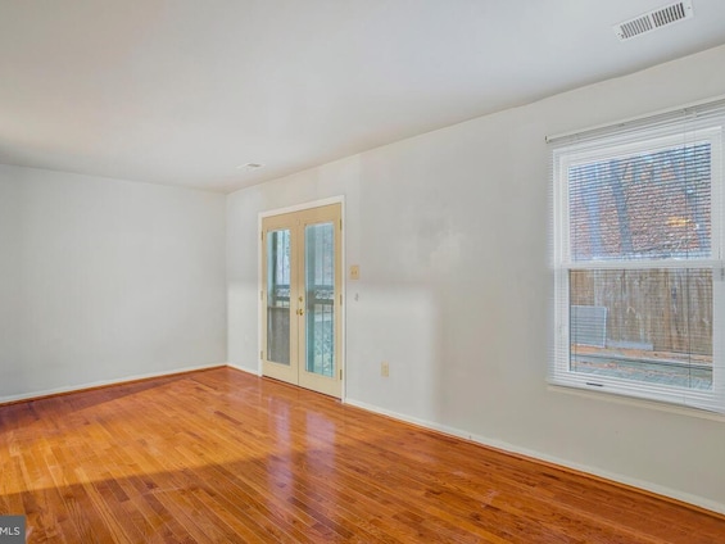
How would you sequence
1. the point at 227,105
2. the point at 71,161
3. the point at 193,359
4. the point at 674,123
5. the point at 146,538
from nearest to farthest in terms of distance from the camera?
the point at 146,538, the point at 674,123, the point at 227,105, the point at 71,161, the point at 193,359

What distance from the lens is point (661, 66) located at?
269 centimetres

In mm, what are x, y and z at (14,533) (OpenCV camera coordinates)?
(-1849, 1387, 2266)

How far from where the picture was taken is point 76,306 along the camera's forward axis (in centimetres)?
506

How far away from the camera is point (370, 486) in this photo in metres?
2.80

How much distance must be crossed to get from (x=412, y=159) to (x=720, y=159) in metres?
2.18

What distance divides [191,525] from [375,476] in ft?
3.84

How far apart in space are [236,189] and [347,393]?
10.9 ft

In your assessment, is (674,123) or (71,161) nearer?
(674,123)

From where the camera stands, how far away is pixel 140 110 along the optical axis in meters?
3.21

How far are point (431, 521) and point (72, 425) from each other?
3.38m

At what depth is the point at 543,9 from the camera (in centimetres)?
208

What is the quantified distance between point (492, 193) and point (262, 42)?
2010 mm

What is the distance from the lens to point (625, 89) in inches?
112

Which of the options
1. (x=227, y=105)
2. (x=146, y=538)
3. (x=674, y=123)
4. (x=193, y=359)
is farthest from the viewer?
(x=193, y=359)

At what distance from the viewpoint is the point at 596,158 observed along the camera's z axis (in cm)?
295

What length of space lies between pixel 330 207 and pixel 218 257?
2.41 m

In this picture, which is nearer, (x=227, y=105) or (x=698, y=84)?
(x=698, y=84)

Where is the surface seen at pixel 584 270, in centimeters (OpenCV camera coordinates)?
(149, -1, 300)

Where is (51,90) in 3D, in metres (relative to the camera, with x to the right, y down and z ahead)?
(-2.04, -1.19, 2.81)

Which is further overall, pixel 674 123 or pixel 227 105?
pixel 227 105

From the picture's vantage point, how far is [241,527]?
233cm

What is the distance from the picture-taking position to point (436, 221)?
3821mm
